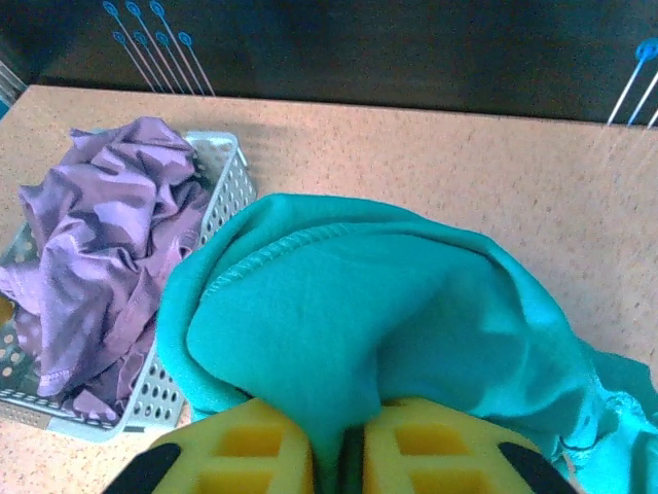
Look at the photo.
> For the perforated basket seen at column 156, row 400 to come early in a sideways sweep across the picture, which side should the sweep start on, left or right?
left
> The perforated basket seen at column 156, row 400 would fall on which page of a book spread, right or left, if the image is printed mirrored?
right
